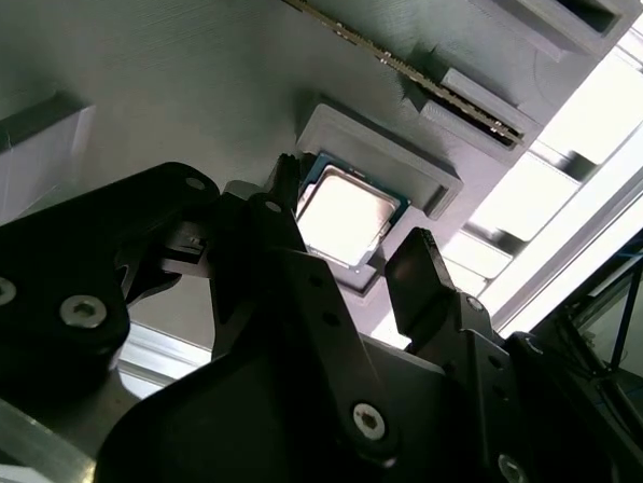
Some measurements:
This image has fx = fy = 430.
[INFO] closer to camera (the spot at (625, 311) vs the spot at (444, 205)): The spot at (444, 205).
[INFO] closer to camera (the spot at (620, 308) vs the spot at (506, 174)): The spot at (506, 174).
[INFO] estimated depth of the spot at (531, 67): 13.8 cm.
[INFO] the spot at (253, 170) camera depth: 15.9 cm.
